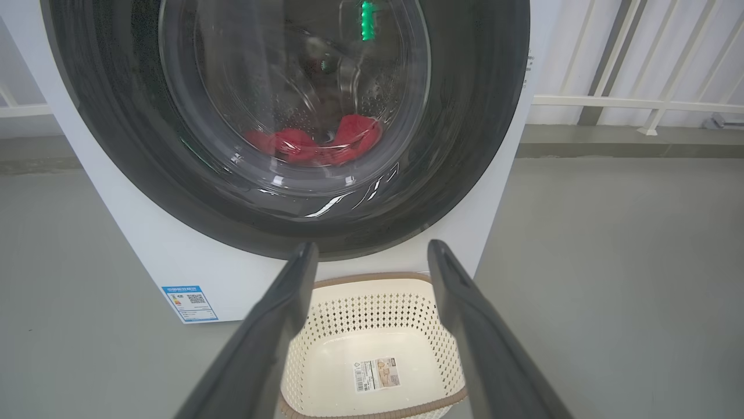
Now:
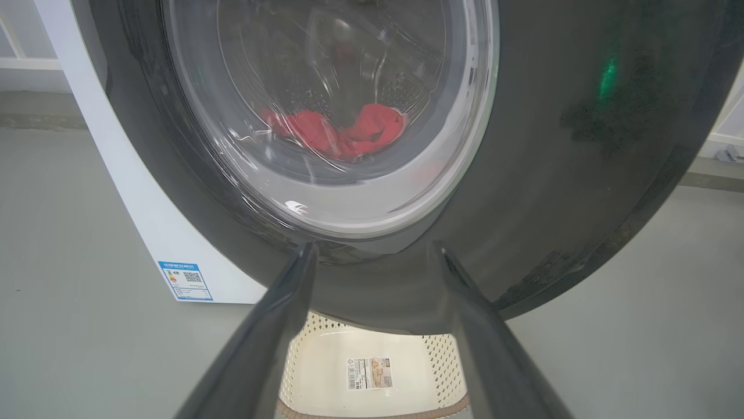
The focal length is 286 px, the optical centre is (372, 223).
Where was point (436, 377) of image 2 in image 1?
[441, 371]
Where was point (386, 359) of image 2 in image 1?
[391, 359]
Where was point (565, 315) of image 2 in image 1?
[564, 298]
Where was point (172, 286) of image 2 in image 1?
[177, 310]
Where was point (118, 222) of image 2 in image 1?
[120, 254]
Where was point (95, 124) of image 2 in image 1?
[89, 163]
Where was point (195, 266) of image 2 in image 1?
[198, 288]
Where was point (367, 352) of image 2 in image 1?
[372, 354]
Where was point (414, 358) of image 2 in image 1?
[418, 355]
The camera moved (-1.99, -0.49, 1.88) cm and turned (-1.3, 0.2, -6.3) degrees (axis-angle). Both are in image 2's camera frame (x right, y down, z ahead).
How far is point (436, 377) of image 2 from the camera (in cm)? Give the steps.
Same point in image 1: (441, 371)
Lens distortion: small
Corrected for the turn = (441, 371) rotated by (1.3, -0.2, 6.3) degrees = (423, 369)
Disparity in x = 423 - 436 = -13 px
Pixels from centre = 423 - 372 = 51 px
Depth = (focal length × move right - pixels from centre × move ahead) / disparity = (286 × (-1.99) - 51 × 1.88) / (-13) = (-569.14 - 95.88) / (-13) = -665.02 / (-13) = 51.2 cm
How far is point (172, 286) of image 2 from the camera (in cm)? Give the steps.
Same point in image 1: (177, 310)
Lens distortion: small
Corrected for the turn = (177, 310) rotated by (1.3, -0.2, 6.3) degrees = (169, 281)
Disparity in y = 281 - 286 = -5 px, too small to triangulate
Estimated depth ≈ 52.1 cm
